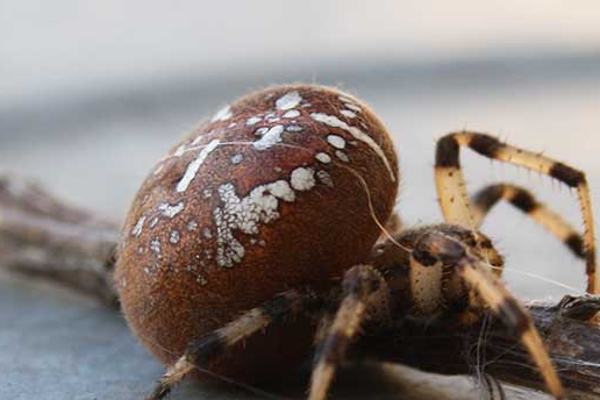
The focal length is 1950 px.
Q: depth of the spider at (319, 244)
Answer in millimetres.
A: About 90 mm from the camera.
Q: Give me the depth of the spot at (404, 249). Answer in millimetres.
A: Close to 92 mm.
Q: Let me know the depth of the spot at (216, 237). Answer in millimetres.
A: The depth is 89 mm.
Q: So how far away from us is the spot at (85, 354) in this picture in millimetres?
A: Around 100 mm.
Q: From this vantage point, how far off is the spot at (395, 268) in millimetres?
A: Depth: 92 mm.
